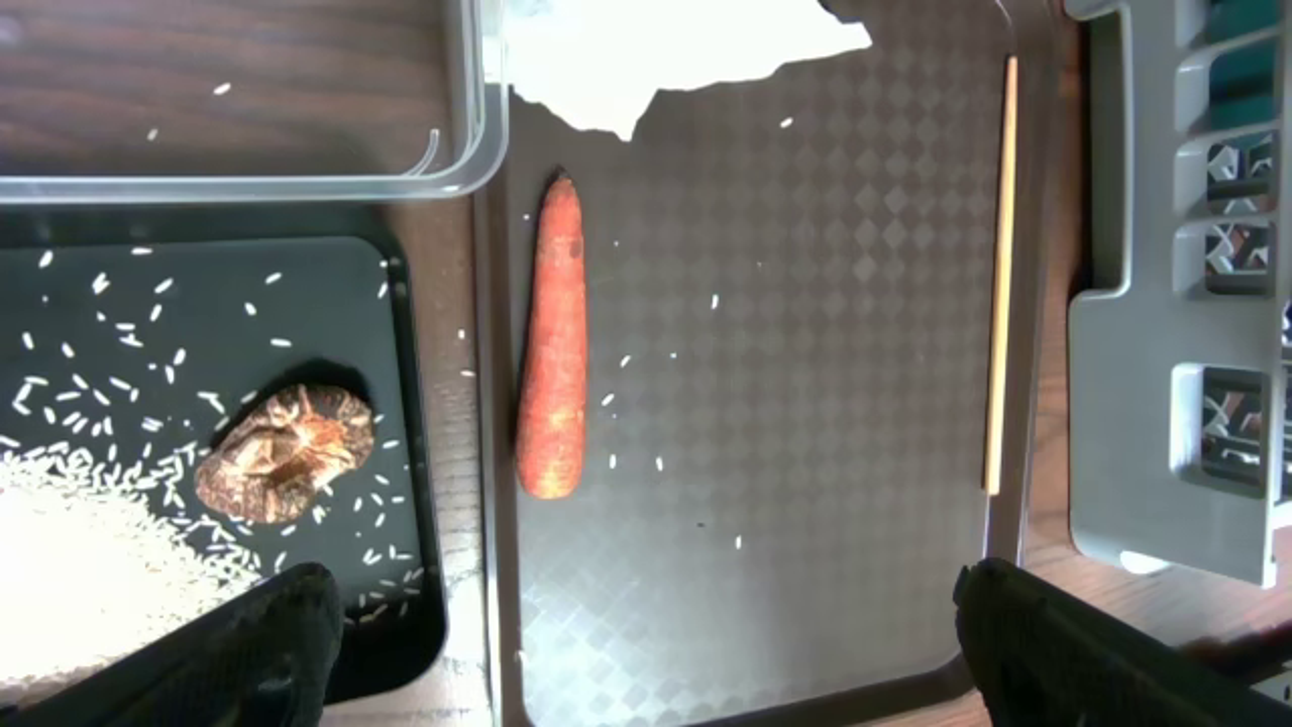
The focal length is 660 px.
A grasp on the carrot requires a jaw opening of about 2.6cm.
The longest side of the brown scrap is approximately 6.5cm.
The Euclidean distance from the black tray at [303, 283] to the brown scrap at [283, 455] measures 6.8cm.
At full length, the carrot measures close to 13.8cm.
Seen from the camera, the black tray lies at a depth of 25.9cm.
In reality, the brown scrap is 4.0cm wide.
